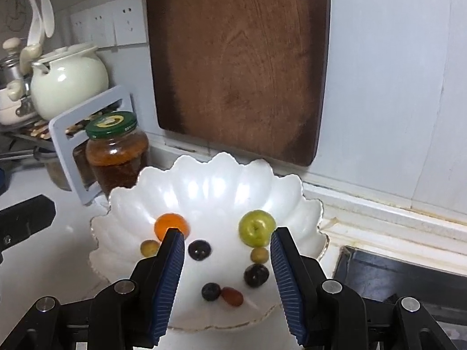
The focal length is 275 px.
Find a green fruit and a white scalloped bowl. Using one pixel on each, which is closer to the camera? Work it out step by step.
Green fruit: at (256, 228), depth: about 32.4 cm
White scalloped bowl: at (205, 168), depth: about 42.6 cm
Comparison: 32.4 < 42.6
Answer: green fruit
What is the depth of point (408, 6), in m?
0.214
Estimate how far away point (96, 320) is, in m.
0.059
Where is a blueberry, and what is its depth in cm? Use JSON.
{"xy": [210, 291], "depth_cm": 27.5}
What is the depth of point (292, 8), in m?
0.261
